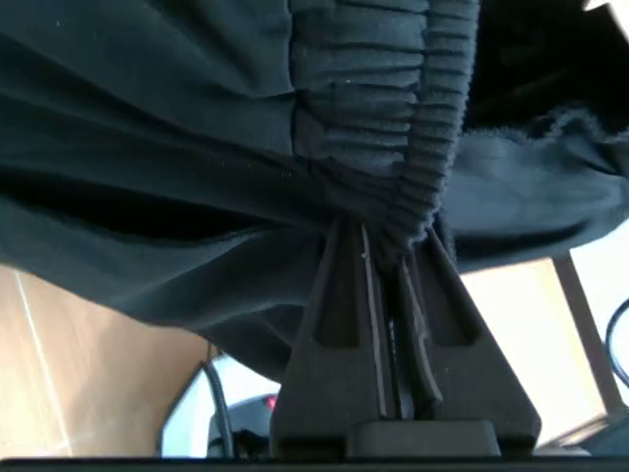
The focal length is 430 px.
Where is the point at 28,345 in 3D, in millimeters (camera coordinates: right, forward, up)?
(-683, 1066, -263)

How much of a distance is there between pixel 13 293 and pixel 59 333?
0.465 feet

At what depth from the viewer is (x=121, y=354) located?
1.142 metres

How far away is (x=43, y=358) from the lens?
107.5cm

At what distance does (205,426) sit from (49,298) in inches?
20.30

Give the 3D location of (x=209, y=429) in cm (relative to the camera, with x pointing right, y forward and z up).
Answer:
(-22.9, 95.1, -42.6)

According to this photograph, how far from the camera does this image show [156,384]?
115.2 cm

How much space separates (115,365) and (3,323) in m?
0.269

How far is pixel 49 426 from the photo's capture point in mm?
1060

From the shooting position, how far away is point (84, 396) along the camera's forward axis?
1094 mm

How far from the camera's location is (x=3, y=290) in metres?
1.068

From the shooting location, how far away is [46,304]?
3.599 ft

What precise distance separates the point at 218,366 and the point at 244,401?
0.327 ft

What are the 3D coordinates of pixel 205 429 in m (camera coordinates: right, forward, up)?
(-0.236, 0.946, -0.423)

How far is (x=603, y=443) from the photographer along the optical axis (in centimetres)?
41.5

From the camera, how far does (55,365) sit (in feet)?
3.562
